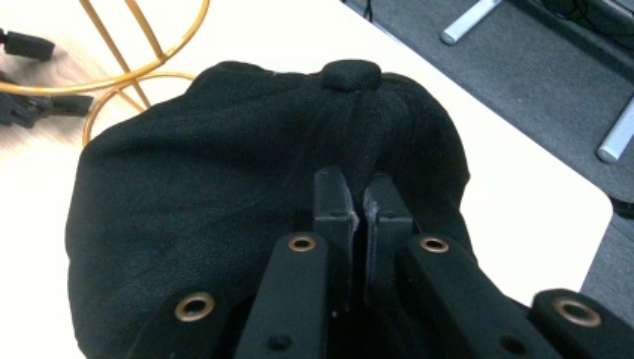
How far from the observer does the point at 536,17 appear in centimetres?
145.8

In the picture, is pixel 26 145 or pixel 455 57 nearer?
pixel 26 145

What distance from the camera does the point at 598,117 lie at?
4.167 feet

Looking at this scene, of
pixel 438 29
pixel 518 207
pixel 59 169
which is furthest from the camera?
pixel 438 29

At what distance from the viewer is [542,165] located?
0.421 meters

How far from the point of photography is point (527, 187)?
1.328 feet

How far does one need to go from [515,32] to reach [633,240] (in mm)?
923

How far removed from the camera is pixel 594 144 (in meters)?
1.213

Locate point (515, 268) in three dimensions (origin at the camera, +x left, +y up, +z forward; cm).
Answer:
(-22.3, -10.0, 36.2)

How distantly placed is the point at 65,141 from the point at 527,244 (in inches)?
20.90

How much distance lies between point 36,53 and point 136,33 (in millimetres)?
109

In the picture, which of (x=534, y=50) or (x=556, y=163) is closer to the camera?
(x=556, y=163)

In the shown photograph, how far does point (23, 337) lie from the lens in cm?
27.8

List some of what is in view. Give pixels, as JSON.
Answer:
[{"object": "cap", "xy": [226, 171]}]

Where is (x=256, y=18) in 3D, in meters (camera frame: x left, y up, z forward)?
(0.084, 0.225, 0.454)

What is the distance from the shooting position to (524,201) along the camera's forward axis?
397mm

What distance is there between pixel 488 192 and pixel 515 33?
1.357 m

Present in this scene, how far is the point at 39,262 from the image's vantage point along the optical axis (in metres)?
0.301
